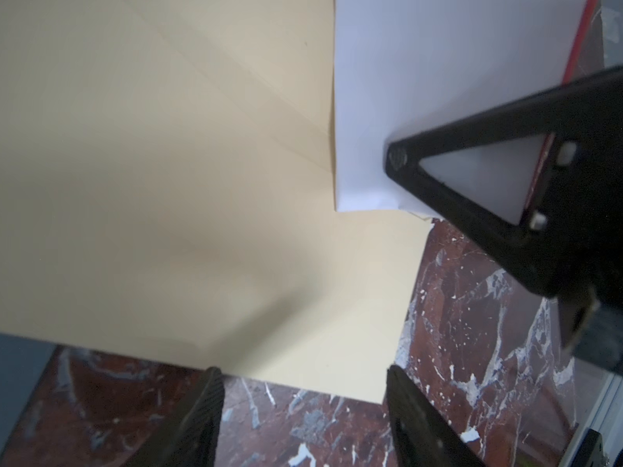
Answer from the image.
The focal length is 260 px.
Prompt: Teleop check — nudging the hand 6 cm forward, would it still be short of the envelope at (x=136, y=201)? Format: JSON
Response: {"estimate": false}

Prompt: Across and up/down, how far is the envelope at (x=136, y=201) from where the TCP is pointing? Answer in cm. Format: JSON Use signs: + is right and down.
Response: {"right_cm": -5.8, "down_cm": -5.6}

